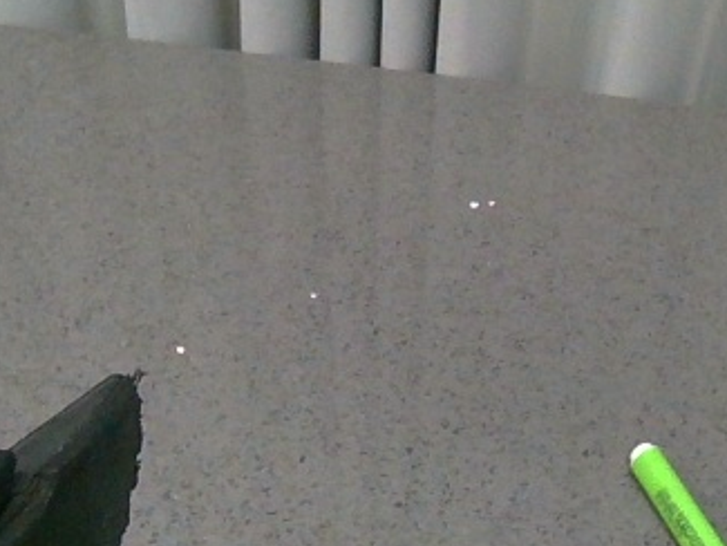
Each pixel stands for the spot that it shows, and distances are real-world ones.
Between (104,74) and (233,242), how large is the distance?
276mm

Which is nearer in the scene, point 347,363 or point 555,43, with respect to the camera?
point 347,363

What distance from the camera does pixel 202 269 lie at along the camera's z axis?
1.648 ft

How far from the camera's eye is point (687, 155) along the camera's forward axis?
61.8cm

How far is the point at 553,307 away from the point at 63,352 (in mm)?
249

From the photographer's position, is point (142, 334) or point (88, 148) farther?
point (88, 148)

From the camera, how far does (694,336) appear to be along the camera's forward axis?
1.493ft

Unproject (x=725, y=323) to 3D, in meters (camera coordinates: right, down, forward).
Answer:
(0.192, 0.027, 0.464)

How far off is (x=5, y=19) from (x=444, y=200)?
47.0 cm

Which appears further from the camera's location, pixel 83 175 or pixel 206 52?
pixel 206 52

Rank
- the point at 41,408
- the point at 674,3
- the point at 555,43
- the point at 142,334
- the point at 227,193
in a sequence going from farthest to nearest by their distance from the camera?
the point at 555,43
the point at 674,3
the point at 227,193
the point at 142,334
the point at 41,408

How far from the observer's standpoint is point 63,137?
62.9 cm

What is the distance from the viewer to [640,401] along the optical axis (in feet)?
1.368

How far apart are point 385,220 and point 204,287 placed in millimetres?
120

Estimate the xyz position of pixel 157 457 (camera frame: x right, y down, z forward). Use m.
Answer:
(-0.087, 0.078, 0.391)

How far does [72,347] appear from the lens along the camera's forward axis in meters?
0.448

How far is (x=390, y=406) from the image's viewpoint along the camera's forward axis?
415mm

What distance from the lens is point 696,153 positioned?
0.621m

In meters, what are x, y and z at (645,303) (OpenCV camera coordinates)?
(0.153, 0.016, 0.478)

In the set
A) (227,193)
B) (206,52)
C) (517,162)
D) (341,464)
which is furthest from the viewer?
(206,52)

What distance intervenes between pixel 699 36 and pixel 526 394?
0.398 m

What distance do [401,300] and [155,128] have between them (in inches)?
10.27

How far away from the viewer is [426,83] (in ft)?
2.344
